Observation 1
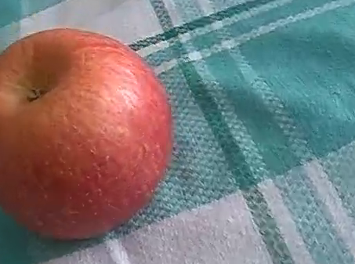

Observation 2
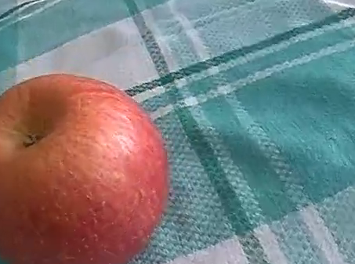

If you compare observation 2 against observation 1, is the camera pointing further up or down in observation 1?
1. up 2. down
2.
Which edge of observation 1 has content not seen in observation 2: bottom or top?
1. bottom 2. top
1.
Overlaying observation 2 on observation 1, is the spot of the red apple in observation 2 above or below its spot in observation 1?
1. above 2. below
2.
